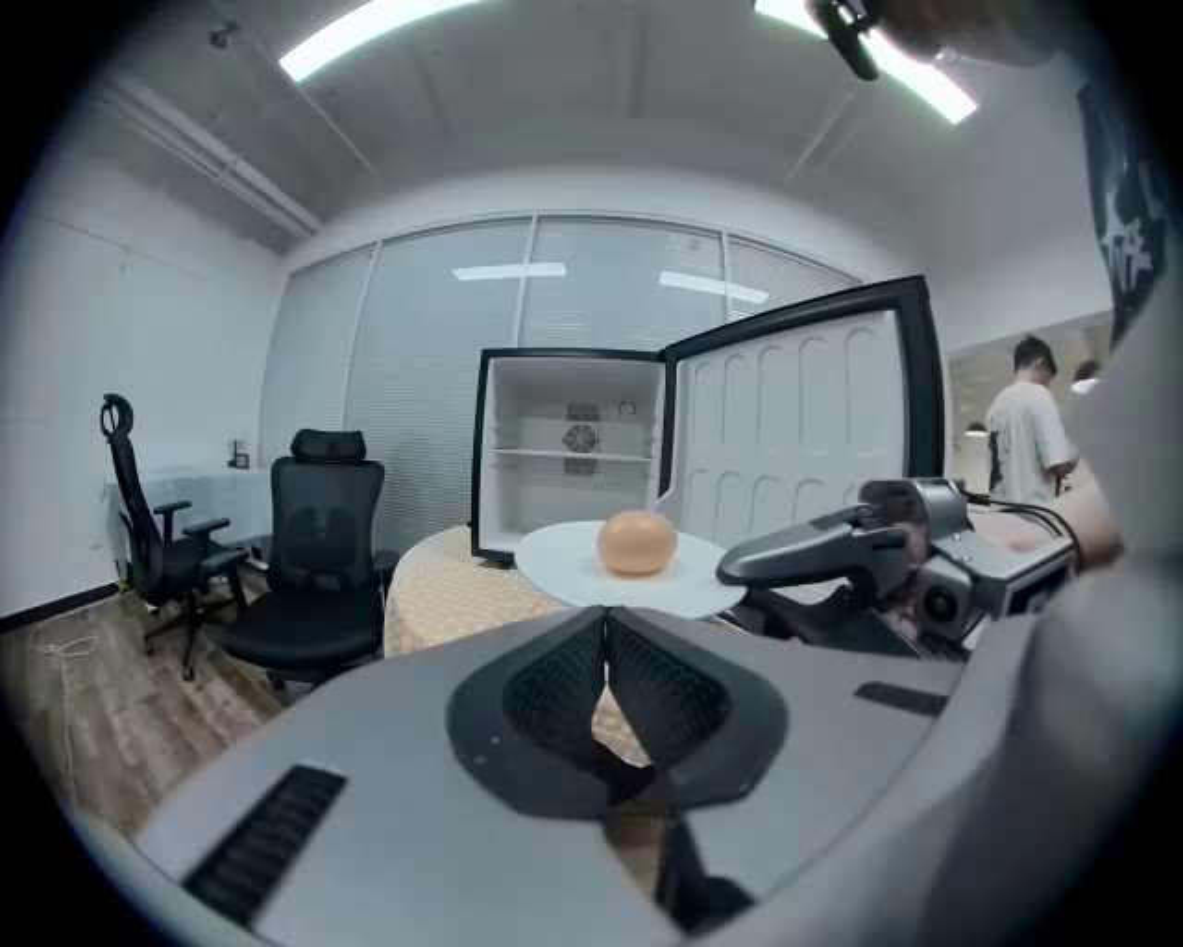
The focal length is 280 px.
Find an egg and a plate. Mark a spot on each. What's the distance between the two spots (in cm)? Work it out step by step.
Egg: pixel (638, 544), depth ≈ 16.1 cm
Plate: pixel (557, 557), depth ≈ 17.1 cm
Gap in the image plane ≈ 5.1 cm
Depth gap = 17.1 - 16.1 = 1.0 cm
Straight-line distance = √(gap in the image plane² + depth gap²) = √(5.1² + 1.0²) = 5.2 cm
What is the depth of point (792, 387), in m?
0.307
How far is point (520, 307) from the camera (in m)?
1.297
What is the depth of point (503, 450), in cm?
60.0
